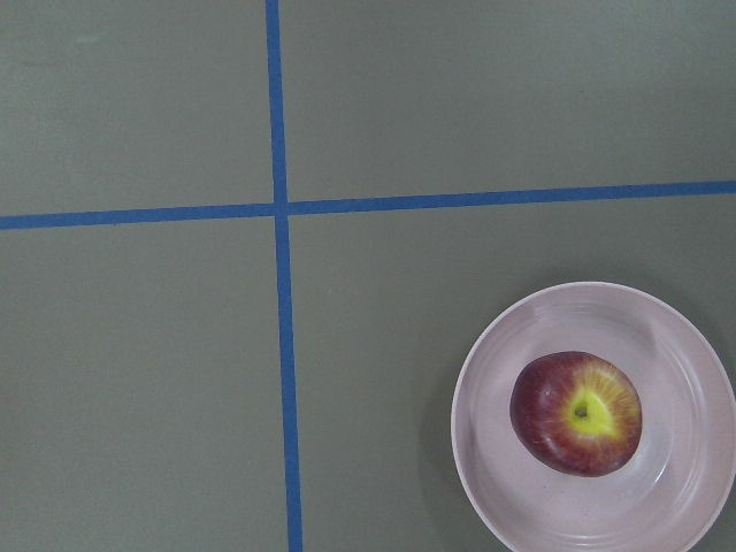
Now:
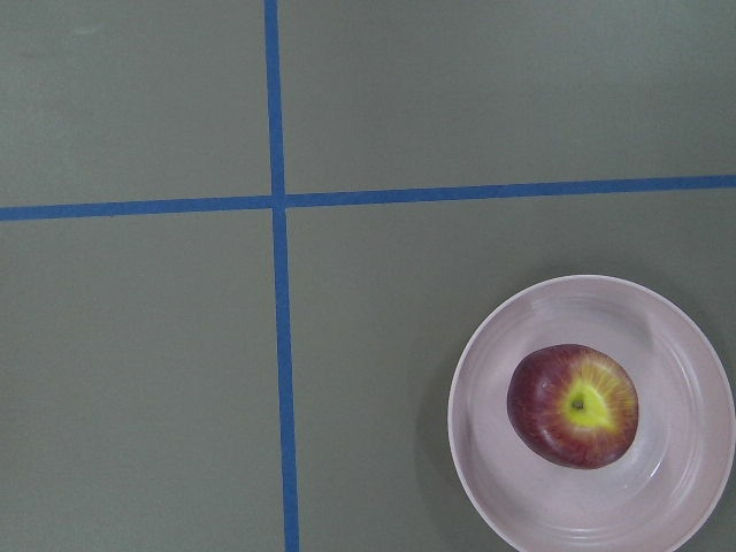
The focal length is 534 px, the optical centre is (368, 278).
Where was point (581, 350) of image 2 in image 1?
[584, 357]
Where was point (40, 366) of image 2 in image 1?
[44, 374]
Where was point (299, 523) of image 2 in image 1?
[303, 531]
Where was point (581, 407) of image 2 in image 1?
[584, 415]
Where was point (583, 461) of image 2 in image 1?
[587, 469]
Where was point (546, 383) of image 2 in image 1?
[550, 391]
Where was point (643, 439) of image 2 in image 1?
[646, 446]
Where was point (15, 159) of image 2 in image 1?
[18, 167]
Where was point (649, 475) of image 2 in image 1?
[652, 481]
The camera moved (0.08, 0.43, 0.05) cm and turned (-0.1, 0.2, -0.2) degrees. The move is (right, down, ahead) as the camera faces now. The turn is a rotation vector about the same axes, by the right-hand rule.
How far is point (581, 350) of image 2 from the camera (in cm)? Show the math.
In image 1: (584, 357)
Lens distortion: small
With the camera's turn undone = (584, 357) rotated by (0.1, -0.2, 0.2) degrees = (582, 357)
Disparity in y = 357 - 350 = 7 px, too small to triangulate
Estimated depth ~ 33.4 cm
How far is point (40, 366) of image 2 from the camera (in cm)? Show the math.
In image 1: (44, 374)
Lens distortion: small
With the camera's turn undone = (44, 374) rotated by (0.1, -0.2, 0.2) degrees = (41, 372)
Disparity in y = 372 - 366 = 6 px, too small to triangulate
Estimated depth ~ 38.4 cm
